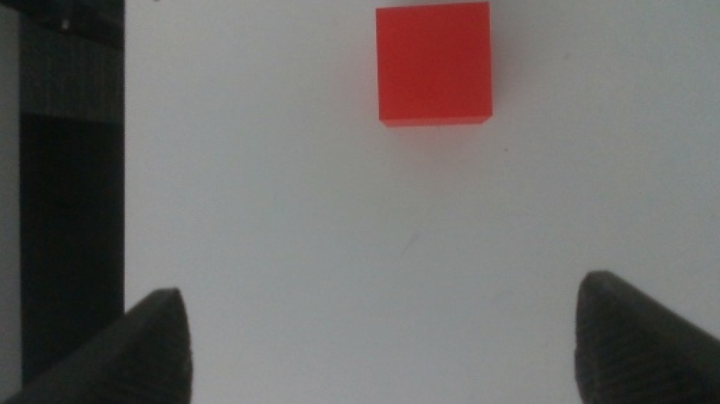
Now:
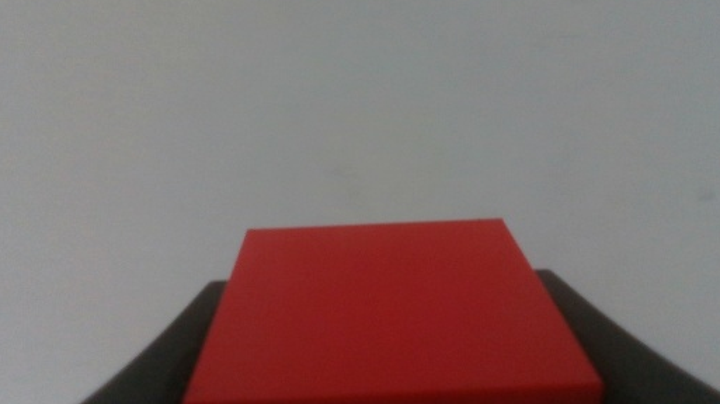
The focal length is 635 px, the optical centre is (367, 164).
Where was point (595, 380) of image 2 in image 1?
on the gripper
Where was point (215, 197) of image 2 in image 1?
[719, 238]
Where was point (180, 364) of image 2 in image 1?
on the gripper
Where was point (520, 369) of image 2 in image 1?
on the gripper
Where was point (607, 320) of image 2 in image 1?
on the gripper
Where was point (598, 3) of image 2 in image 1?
out of view
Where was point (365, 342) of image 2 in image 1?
on the gripper
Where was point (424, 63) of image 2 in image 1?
out of view
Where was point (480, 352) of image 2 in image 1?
on the gripper
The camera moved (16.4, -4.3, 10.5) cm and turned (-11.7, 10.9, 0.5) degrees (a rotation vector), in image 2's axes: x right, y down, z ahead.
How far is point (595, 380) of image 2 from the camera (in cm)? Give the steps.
Match in image 1: it moves with the camera, so can't triangulate
Depth by eye ≈ 8.3 cm
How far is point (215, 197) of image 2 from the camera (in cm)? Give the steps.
Match in image 1: (719, 238)
Lens distortion: small
With the camera's turn undone = (719, 238) rotated by (11.7, -10.9, -0.5) degrees = (574, 104)
Shift in x = 574 − 215 = 359 px
Pixels from centre = 574 − 367 = 207 px
Depth = (focal length × move right − pixels from centre × move ahead) ÷ shift = (635 × 16.4 − 207 × 10.5) ÷ 359 = (10414 − 2173.5) ÷ 359 = 8240.5 ÷ 359 = 23.0 cm
